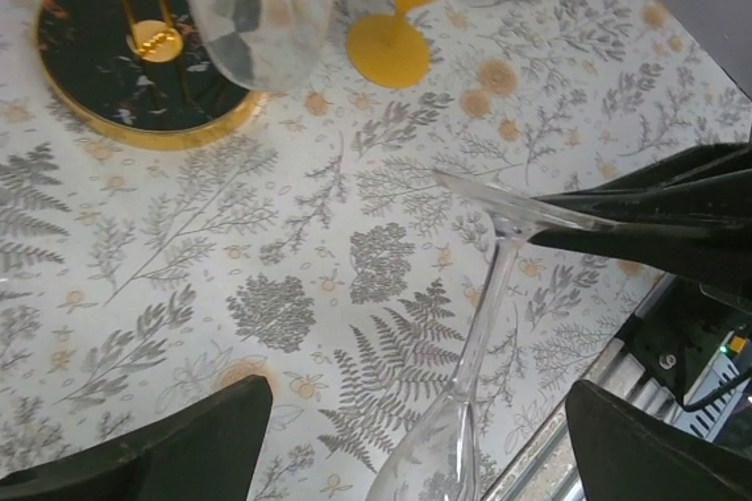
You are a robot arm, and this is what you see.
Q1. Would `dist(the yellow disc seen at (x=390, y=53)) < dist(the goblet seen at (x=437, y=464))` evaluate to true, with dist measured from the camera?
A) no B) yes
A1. A) no

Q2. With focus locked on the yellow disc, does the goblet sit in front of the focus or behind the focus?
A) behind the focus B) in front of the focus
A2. B) in front of the focus

